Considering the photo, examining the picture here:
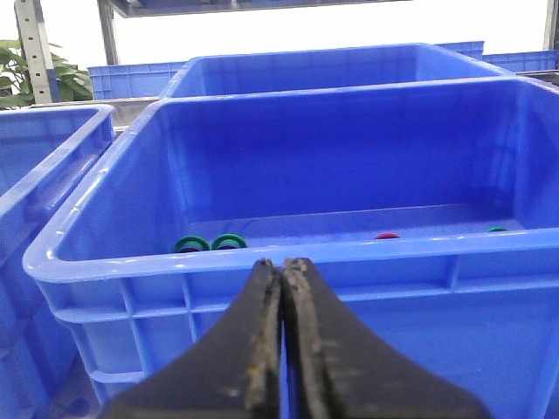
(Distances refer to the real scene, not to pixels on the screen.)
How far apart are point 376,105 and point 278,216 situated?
0.597ft

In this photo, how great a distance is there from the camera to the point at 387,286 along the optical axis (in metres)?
0.220

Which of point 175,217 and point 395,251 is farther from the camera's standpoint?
point 175,217

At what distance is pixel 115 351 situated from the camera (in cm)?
22.9

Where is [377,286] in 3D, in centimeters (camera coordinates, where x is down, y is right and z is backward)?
(4.9, 5.0, -22.0)

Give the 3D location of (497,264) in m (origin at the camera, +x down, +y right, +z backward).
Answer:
(0.037, 0.107, -0.212)

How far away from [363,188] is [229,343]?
478 mm

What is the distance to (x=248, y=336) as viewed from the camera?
0.076 meters

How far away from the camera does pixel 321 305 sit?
0.089m

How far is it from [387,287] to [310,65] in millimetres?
637

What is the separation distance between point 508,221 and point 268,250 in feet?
1.337

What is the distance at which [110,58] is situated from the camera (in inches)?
75.49

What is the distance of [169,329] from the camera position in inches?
8.75

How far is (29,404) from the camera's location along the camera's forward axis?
11.15 inches

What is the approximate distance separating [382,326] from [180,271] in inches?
4.39

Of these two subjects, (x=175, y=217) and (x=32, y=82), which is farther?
(x=32, y=82)

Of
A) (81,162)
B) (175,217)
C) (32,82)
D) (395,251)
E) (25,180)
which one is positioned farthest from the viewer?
(32,82)

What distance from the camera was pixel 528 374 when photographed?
254mm

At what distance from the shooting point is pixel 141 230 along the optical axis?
366 mm

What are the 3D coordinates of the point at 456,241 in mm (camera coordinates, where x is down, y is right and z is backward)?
(25, 86, -209)

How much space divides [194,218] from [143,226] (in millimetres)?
168

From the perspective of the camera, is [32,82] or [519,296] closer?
[519,296]

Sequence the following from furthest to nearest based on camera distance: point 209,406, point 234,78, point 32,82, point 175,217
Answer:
1. point 32,82
2. point 234,78
3. point 175,217
4. point 209,406
